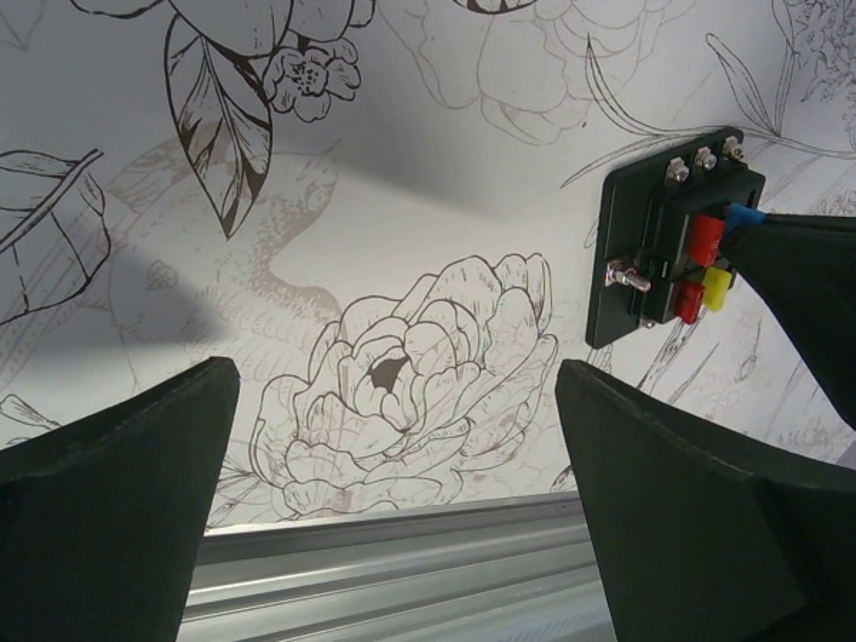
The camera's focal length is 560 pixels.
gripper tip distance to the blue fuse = 15.7 cm.
